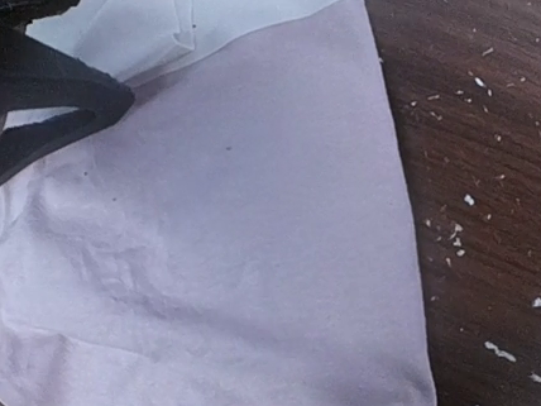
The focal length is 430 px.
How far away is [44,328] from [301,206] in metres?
0.115

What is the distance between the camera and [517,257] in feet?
0.401

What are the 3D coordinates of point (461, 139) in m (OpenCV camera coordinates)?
(0.063, -0.022, 0.132)

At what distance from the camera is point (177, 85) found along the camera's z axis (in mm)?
157

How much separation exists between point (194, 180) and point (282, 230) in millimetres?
37

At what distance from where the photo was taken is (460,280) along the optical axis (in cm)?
12.5

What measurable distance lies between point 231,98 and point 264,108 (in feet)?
0.045

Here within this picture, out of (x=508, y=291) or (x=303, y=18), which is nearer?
(x=508, y=291)

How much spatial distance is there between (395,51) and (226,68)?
61 mm

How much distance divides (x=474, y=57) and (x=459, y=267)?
74mm

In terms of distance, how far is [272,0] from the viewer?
15.4cm

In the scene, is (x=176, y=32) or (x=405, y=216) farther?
(x=176, y=32)

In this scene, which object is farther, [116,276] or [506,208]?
[116,276]

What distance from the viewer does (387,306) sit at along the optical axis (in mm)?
128

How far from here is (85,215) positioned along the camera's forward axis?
0.158 m

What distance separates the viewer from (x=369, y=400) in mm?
125

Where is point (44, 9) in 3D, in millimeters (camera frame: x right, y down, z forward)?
(-87, -75, 139)

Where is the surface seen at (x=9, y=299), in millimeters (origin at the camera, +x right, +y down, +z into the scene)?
(-114, 39, 160)

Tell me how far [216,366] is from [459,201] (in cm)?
9.8

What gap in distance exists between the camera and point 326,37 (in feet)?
0.472

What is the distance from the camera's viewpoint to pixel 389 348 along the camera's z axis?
0.413 feet
